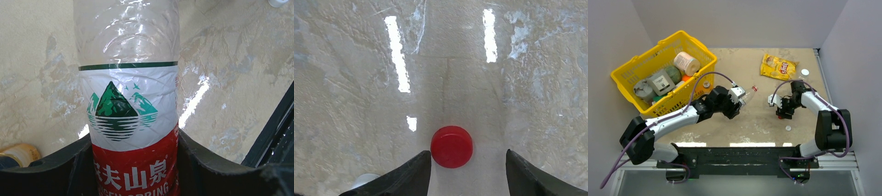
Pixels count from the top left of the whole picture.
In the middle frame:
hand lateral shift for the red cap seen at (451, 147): Left by 1.2 centimeters
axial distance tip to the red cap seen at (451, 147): 0.8 centimeters
